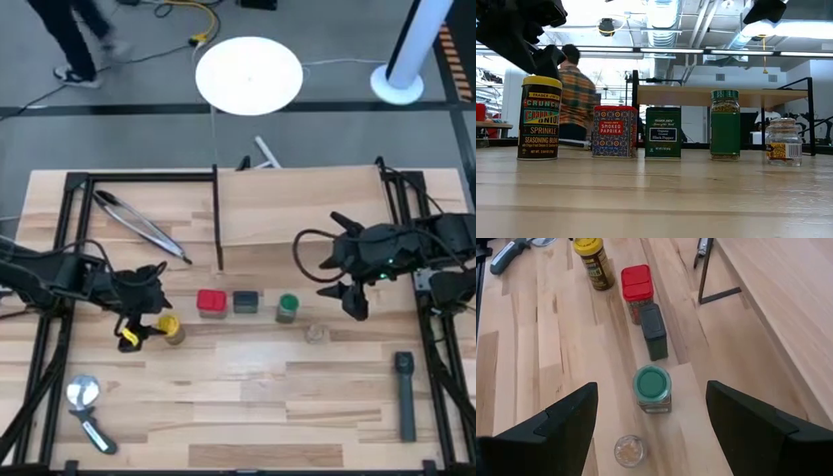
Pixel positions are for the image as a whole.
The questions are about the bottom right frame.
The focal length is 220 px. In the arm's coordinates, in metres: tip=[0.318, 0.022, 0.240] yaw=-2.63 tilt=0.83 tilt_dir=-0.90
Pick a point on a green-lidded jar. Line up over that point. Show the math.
Green-lidded jar: at (652, 388)
Spot straight below the gripper: (669, 439)
Error right in the image ≈ -0.013 m
Error up in the image ≈ 0.045 m
Image right, in the arm's axes = (cos(yaw), sin(yaw)) = (cos(-2.63), sin(-2.63)) = (-0.872, -0.490)
Image up, in the arm's axes = (-sin(yaw), cos(yaw)) = (0.490, -0.872)
Move = error right × image right + error up × image up = -0.013 × (-0.872, -0.490) + 0.045 × (0.490, -0.872) = (0.033, -0.033) m
Target = tip + move = (0.318, 0.022) + (0.033, -0.033) = (0.351, -0.011) m
Length of the move = √(0.033² + (-0.033)²) = 0.047 m
Lined up to begin with (within 0.02 m)? 0.047 ≥ 0.02, so no
